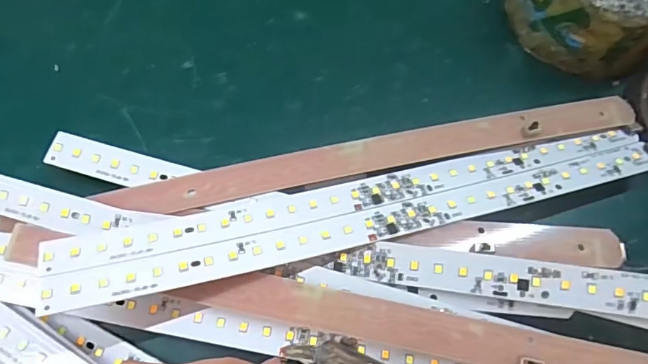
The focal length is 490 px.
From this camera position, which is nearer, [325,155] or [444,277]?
[444,277]

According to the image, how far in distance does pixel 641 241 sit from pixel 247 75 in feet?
0.709

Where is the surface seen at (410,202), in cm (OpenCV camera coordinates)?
(3.9, 0.9, 22.2)

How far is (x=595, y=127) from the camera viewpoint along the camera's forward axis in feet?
0.830

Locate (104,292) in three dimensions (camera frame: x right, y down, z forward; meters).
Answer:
(-0.083, 0.042, 0.180)

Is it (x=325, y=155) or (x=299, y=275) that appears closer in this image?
(x=299, y=275)

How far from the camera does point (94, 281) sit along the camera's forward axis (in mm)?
183

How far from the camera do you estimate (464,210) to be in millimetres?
221

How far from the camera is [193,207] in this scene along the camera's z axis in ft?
0.726

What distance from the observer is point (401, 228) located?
0.696ft

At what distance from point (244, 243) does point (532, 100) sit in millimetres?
176

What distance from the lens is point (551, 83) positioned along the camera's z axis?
274 millimetres

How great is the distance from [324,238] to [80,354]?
0.373 feet

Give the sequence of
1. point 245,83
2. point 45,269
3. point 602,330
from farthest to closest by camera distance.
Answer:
1. point 245,83
2. point 602,330
3. point 45,269

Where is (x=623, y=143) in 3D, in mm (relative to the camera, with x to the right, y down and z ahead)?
(151, -19, 249)

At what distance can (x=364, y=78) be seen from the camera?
0.881 ft

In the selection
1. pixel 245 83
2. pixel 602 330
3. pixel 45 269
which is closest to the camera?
pixel 45 269

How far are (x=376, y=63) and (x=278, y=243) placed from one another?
0.124m

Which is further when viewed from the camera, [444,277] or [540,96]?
[540,96]

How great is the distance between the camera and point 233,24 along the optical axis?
0.276 metres

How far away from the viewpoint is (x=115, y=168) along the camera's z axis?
0.229 meters

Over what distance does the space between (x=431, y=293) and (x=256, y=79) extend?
0.144 metres

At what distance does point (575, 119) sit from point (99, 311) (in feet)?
0.812
